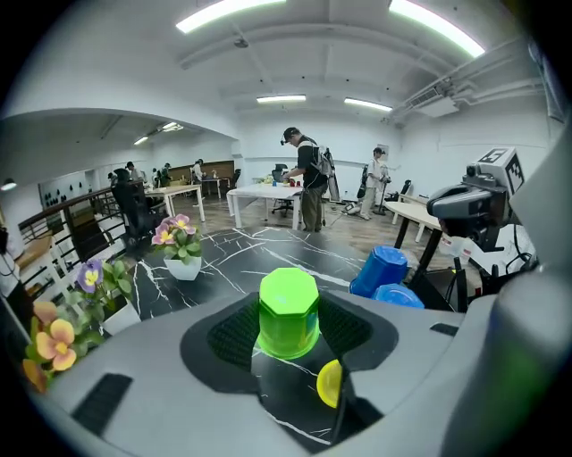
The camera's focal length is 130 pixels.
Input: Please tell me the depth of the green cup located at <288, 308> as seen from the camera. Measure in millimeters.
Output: Approx. 101 millimeters
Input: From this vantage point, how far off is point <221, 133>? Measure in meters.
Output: Approx. 3.089 meters
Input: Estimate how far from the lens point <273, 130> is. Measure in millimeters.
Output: Approx. 3729 millimeters
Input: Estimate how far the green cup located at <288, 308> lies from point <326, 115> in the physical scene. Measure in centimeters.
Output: Approx. 490.4 centimeters
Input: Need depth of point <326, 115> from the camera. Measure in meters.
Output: Approx. 3.335 meters
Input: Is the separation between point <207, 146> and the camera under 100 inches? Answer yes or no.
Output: No
